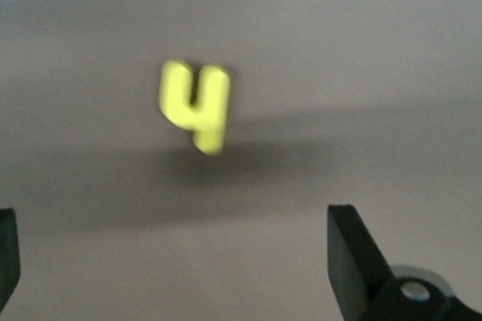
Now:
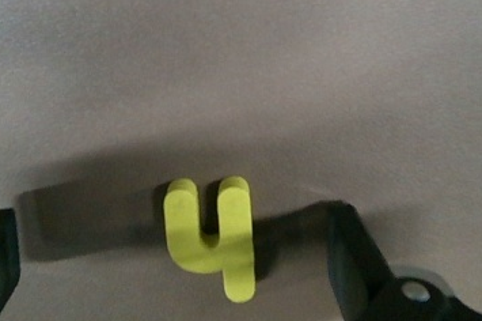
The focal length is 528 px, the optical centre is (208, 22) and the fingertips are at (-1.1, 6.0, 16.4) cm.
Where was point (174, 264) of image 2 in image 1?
[163, 118]
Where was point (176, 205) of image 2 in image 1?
[173, 73]
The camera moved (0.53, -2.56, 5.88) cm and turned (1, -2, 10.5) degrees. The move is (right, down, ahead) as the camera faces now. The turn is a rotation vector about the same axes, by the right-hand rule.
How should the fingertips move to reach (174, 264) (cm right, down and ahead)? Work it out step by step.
In image 1: (163, 118)
Lens distortion: small
Corrected for the turn = (163, 118) rotated by (-1, 2, -10.5) degrees = (200, 132)
Parallax in y = 132 - 264 = -132 px
Pixels from centre = 132 - 22 = 110 px
Depth = (focal length * move down - pixels from centre * move ahead) / parallax = (528 * (-2.56) - 110 * 5.88) / (-132) = (-1351.68 - 646.8) / (-132) = -1998.48 / (-132) = 15.1 cm
Right of the camera = (x - centre x) * depth / focal length = (174 - 208) * 15.1 / 528 = -1.0 cm
Down from the camera = (y - centre y) * depth / focal length = (264 - 22) * 15.1 / 528 = 6.9 cm
From the fingertips = (right, down, depth) - fingertips = (-1.0, 6.9, 15.1) - (-1.1, 6.0, 16.4) = (0.1, 0.9, -1.3) cm
Between the fingers? yes
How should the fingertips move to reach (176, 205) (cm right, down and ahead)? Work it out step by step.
In image 1: (173, 73)
Lens distortion: small
Corrected for the turn = (173, 73) rotated by (-1, 2, -10.5) degrees = (202, 86)
Parallax in y = 86 - 205 = -119 px
Pixels from centre = 86 - 22 = 64 px
Depth = (focal length * move down - pixels from centre * move ahead) / parallax = (528 * (-2.56) - 64 * 5.88) / (-119) = (-1351.68 - 376.32) / (-119) = -1728 / (-119) = 14.5 cm
Right of the camera = (x - centre x) * depth / focal length = (176 - 208) * 14.5 / 528 = -0.9 cm
Down from the camera = (y - centre y) * depth / focal length = (205 - 22) * 14.5 / 528 = 5.0 cm
From the fingertips = (right, down, depth) - fingertips = (-0.9, 5.0, 14.5) - (-1.1, 6.0, 16.4) = (0.2, -1.0, -1.9) cm
Between the fingers? maybe
